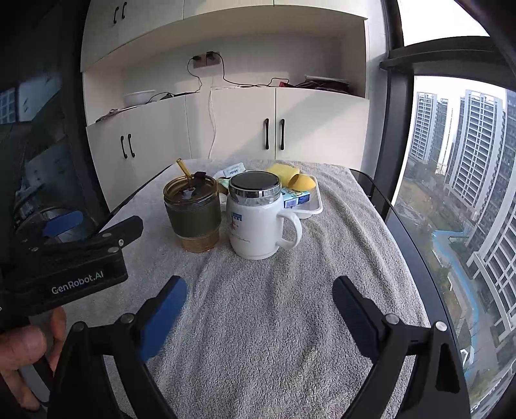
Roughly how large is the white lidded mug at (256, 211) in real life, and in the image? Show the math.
Real size ~ 13.5 cm
Endpoints: (240, 173), (274, 253)
Size in pixels = sqrt((274 - 240)**2 + (253 - 173)**2) = 87 px
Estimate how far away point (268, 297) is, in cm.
25.4
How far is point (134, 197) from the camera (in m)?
0.505
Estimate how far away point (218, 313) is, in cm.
23.2
